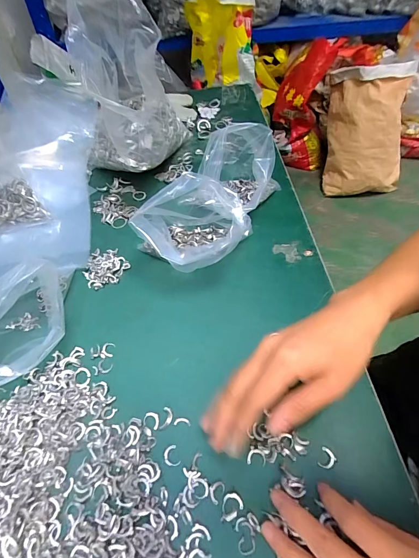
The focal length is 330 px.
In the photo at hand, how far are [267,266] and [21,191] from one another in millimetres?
342

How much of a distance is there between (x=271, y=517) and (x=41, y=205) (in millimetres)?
436

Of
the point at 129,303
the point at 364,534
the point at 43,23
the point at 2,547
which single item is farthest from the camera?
the point at 43,23

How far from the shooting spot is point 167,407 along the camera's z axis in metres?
0.294

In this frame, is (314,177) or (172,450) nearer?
(172,450)

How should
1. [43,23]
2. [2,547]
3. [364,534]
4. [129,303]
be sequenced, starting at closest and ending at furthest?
[364,534]
[2,547]
[129,303]
[43,23]

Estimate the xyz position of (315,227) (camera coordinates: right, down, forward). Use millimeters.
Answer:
(465, -230, 1444)

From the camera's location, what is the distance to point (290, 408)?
0.239 m

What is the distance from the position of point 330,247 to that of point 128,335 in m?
1.208

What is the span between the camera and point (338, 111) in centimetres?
142.8

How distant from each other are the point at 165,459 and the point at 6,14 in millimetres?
1748

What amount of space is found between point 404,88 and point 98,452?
1.609m

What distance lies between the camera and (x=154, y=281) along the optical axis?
37.6 cm

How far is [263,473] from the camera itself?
26.6 centimetres

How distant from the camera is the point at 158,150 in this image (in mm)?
468

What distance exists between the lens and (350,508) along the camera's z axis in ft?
0.737

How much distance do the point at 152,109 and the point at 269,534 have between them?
483 millimetres

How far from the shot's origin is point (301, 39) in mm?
1565

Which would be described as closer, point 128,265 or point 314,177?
point 128,265

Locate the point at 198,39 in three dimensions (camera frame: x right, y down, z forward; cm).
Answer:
(-4.7, -103.4, 135.0)

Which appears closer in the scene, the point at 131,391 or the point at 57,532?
the point at 57,532

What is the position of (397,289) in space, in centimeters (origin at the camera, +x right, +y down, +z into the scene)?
(15.9, 0.8, 28.5)

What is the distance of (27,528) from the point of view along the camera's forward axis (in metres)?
0.243
